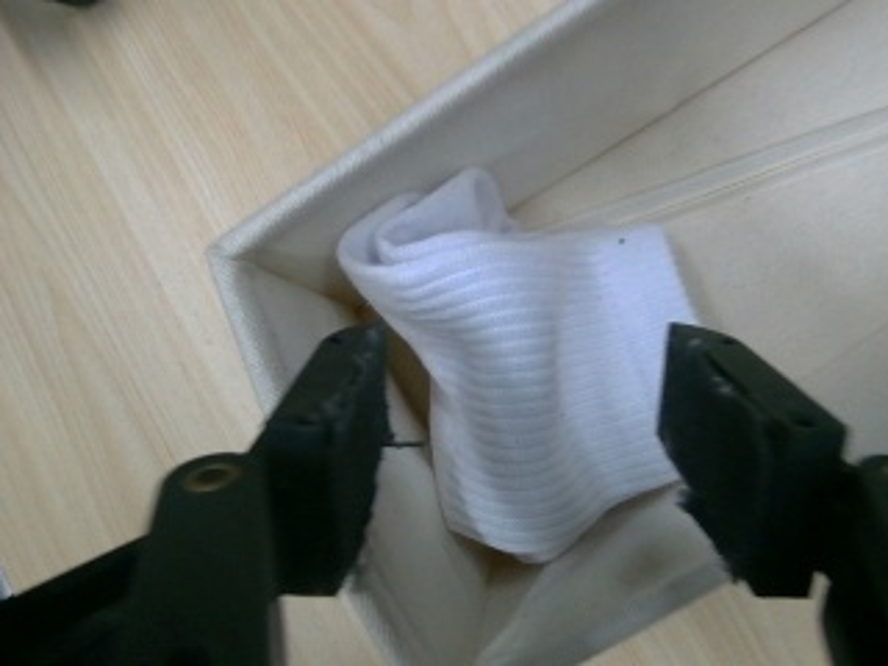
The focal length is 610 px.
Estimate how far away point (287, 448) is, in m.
0.07
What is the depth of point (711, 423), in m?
0.08
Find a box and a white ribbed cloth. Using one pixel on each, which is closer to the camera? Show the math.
Box: pixel (828, 134), depth ≈ 19.8 cm
White ribbed cloth: pixel (528, 312), depth ≈ 14.0 cm
Compare the depths: 14.0 < 19.8
Closer to the camera: white ribbed cloth
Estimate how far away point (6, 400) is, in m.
0.23
